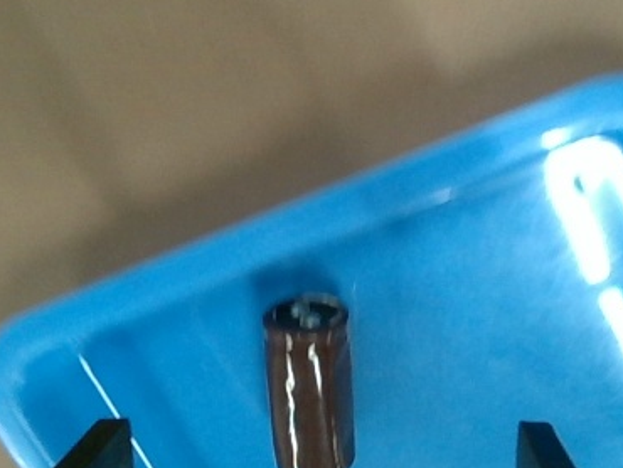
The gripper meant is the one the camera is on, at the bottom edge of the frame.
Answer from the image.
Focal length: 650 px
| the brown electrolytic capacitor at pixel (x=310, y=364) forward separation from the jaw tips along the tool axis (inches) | 1.5 |
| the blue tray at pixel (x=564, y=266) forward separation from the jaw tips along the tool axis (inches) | 2.5 |
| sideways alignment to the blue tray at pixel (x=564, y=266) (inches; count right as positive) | 3.1 |
